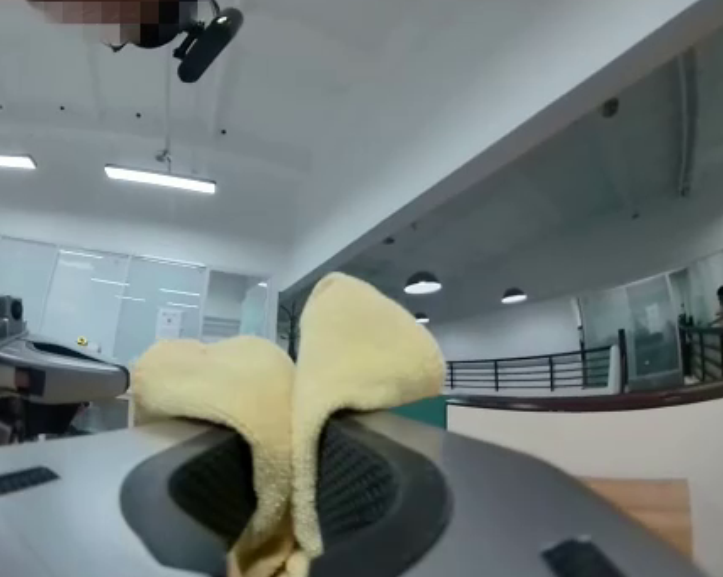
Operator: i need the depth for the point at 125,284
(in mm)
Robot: 2287 millimetres
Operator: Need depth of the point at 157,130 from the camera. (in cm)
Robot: 201.6 centimetres
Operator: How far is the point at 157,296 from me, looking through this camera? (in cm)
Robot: 250.4 centimetres
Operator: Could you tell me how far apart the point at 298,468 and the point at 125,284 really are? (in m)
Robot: 3.586 metres
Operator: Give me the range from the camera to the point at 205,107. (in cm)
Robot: 201.3 centimetres
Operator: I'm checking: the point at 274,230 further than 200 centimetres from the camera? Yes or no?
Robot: yes
